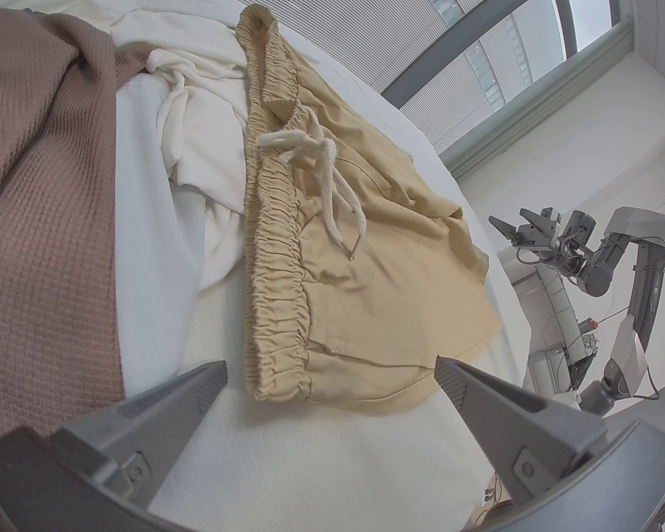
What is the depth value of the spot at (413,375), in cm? roughly 16.4 centimeters
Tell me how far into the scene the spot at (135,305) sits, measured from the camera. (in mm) roughly 61 millimeters
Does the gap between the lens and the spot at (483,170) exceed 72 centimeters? yes
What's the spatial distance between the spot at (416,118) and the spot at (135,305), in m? roughly 1.782 meters
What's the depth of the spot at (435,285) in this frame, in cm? roughly 27.7 centimeters
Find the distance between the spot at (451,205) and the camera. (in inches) roughly 12.9 inches
